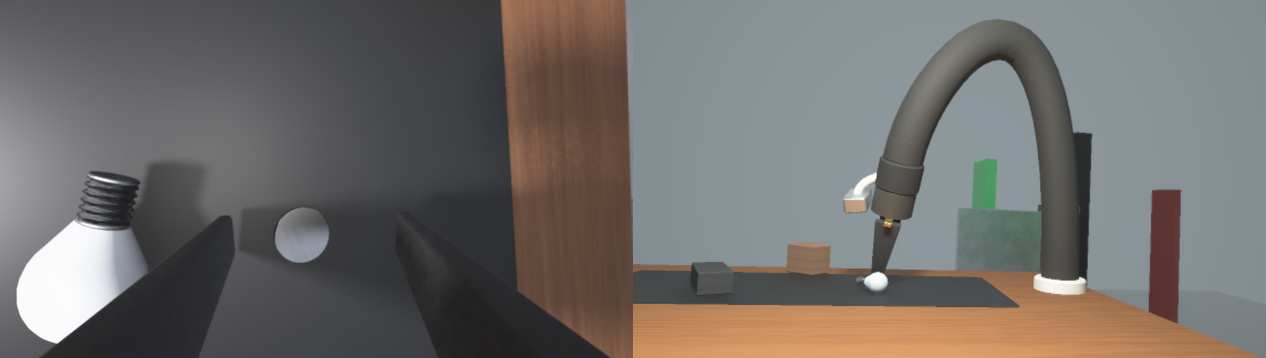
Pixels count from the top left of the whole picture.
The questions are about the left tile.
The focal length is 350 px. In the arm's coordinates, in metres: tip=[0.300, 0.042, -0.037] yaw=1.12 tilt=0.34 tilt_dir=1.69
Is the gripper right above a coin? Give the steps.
Coin: pixel (301, 234)
Spot straight below the gripper: (306, 225)
Error right in the image ≈ -0.001 m
Error up in the image ≈ -0.004 m
Image right, in the arm's axes = (cos(yaw), sin(yaw)) = (cos(1.12), sin(1.12)) = (0.436, 0.900)
Image up, in the arm's axes = (-sin(yaw), cos(yaw)) = (-0.900, 0.436)
Move = error right × image right + error up × image up = -0.001 × (0.436, 0.900) + (-0.004) × (-0.900, 0.436) = (0.003, -0.003) m
Goal = tip + move = (0.300, 0.042) + (0.003, -0.003) = (0.303, 0.039) m
Length of the move = √(0.003² + (-0.003)²) = 0.004 m
Lined up (within 0.02 m)? 0.004 < 0.02, so yes
